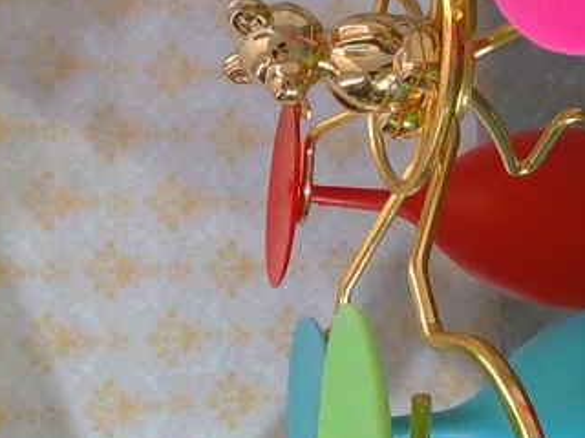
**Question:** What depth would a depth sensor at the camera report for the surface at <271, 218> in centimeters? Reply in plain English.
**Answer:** Roughly 30.5 centimeters.

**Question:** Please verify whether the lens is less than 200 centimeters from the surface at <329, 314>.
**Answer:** yes

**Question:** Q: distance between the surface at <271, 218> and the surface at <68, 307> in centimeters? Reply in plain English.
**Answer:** Estimated: 51.4 centimeters.

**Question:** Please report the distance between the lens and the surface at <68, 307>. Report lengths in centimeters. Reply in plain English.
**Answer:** It's roughly 76.2 centimeters from the lens.

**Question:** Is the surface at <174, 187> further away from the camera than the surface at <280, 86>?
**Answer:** yes

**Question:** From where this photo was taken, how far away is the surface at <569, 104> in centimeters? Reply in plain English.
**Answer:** Close to 61.6 centimeters.

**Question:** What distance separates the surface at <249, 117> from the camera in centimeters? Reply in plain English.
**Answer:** The depth is 80.6 centimeters.

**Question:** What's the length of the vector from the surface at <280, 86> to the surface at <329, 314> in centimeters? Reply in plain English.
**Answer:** Looks like 65.5 centimeters.

